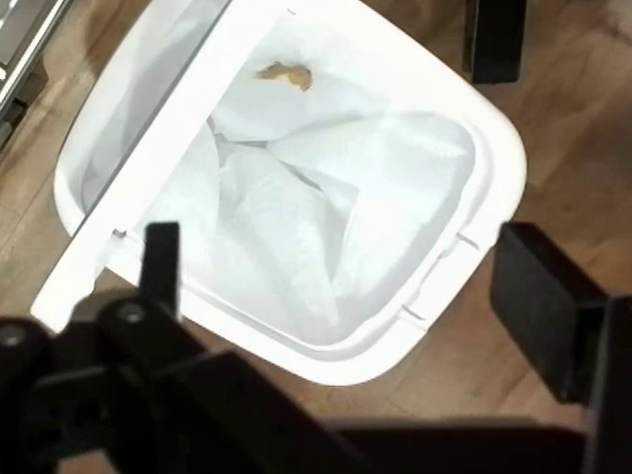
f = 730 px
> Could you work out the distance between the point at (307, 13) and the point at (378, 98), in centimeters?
12.3
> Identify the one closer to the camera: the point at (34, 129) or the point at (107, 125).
point at (107, 125)
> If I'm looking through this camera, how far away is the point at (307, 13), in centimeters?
60.9
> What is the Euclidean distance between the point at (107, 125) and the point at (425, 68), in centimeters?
27.4
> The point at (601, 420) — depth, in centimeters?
9.6
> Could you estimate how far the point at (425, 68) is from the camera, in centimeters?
64.2
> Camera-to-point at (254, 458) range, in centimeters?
8.4
